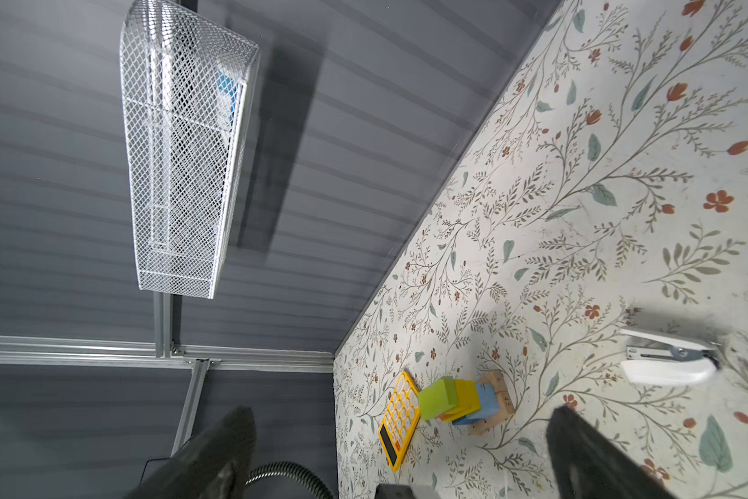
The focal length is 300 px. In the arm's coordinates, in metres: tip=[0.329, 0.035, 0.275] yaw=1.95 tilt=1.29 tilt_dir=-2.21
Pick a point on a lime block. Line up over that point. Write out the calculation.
Lime block: at (436, 397)
Spot straight below the gripper: (727, 418)
Gap right in the image ≈ -0.222 m
Gap up in the image ≈ 0.024 m
Image right, in the arm's axes = (cos(yaw), sin(yaw)) = (cos(1.95), sin(1.95)) = (-0.370, 0.929)
Image up, in the arm's axes = (-sin(yaw), cos(yaw)) = (-0.929, -0.370)
Move = gap right × image right + gap up × image up = -0.222 × (-0.370, 0.929) + 0.024 × (-0.929, -0.370) = (0.060, -0.215) m
Goal = tip + move = (0.329, 0.035) + (0.060, -0.215) = (0.389, -0.180) m
Distance to move = √(0.060² + (-0.215)²) = 0.223 m
Lined up already (within 0.02 m)? 0.223 ≥ 0.02, so no
